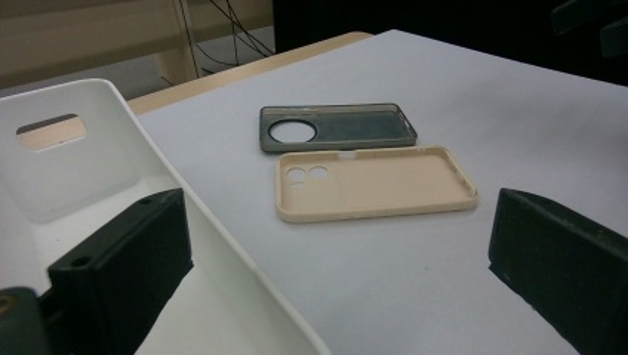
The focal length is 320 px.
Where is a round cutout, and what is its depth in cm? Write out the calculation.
Pixel: (289, 130)
Endpoints: (270, 131), (314, 131)
Apparent span = 314 - 270 = 44 px
Physical span: about 5.0 cm
Distance = focal length * physical span / apparent span = 320 * 5.0 / 44 = 36.4 cm
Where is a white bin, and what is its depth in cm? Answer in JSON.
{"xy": [70, 182], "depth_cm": 25.9}
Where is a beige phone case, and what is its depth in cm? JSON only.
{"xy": [369, 182], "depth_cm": 29.3}
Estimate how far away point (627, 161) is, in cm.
32.2
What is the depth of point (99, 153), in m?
0.26
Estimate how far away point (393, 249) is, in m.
0.24
